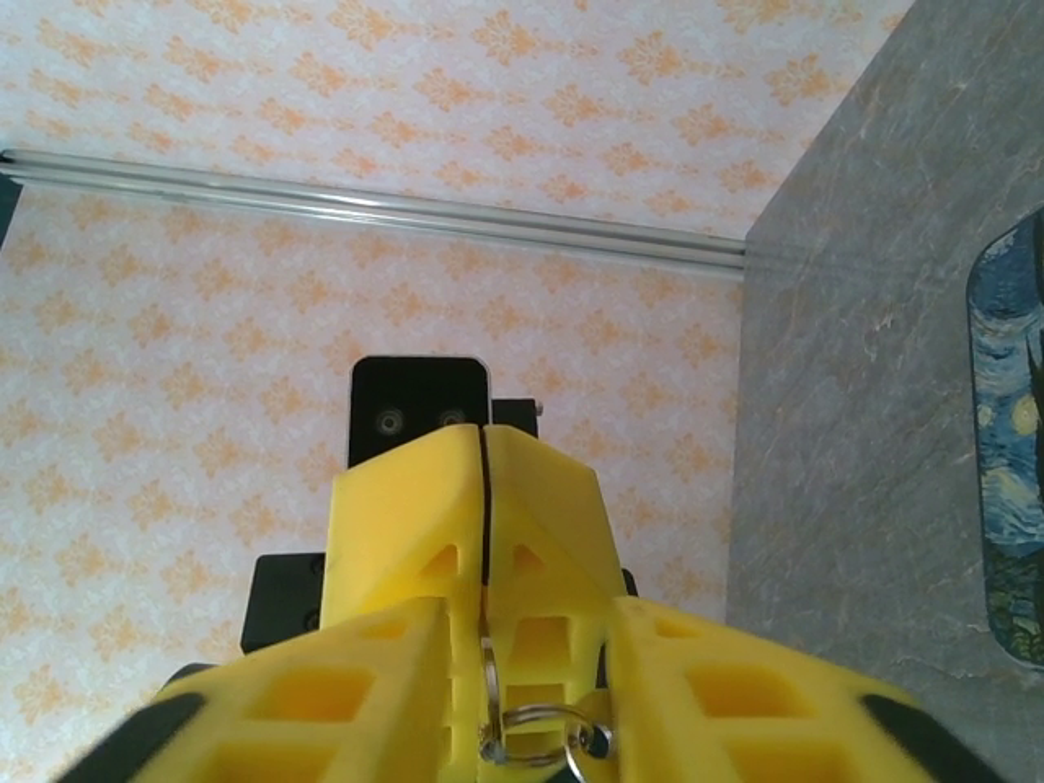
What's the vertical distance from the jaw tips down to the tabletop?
around 8.3 inches
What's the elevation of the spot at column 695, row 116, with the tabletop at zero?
around 4.1 inches
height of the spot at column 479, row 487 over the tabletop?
around 8.7 inches
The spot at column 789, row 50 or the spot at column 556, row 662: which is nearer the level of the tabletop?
the spot at column 789, row 50
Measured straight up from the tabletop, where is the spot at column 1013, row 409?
around 3.0 inches
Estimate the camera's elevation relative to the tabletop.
around 8.4 inches
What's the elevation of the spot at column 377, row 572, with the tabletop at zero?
around 9.2 inches
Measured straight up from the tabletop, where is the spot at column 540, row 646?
around 8.2 inches
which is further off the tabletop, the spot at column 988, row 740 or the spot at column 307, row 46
the spot at column 307, row 46
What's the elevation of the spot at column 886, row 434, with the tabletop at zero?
around 0.0 inches
